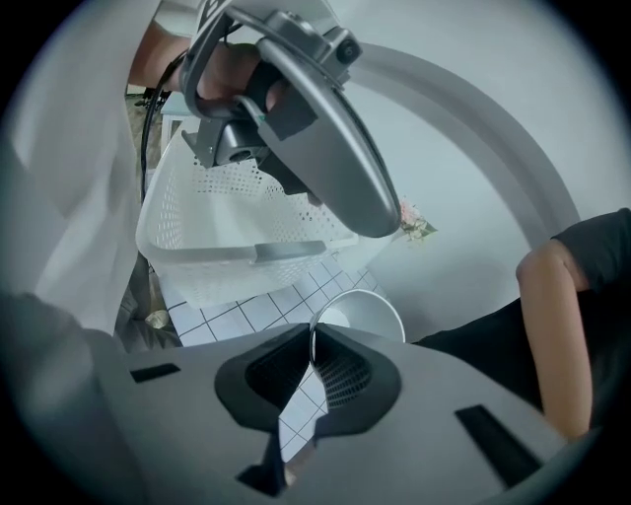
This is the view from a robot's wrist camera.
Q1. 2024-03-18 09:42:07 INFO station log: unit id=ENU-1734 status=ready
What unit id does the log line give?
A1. The unit id in the log line is ENU-1734.

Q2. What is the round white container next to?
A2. It is next to the white plastic basket.

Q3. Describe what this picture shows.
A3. A grey gripper with dark jaws is seen up close above a white tiled floor, with a white plastic basket, a round white container, another grey device held by a hand, and a person's arm at the right.

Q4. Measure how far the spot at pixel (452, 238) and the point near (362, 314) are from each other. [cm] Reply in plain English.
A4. The point near (362, 314) lies at a distance from the spot at pixel (452, 238) of about 55.5cm.

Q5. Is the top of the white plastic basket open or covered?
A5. Open

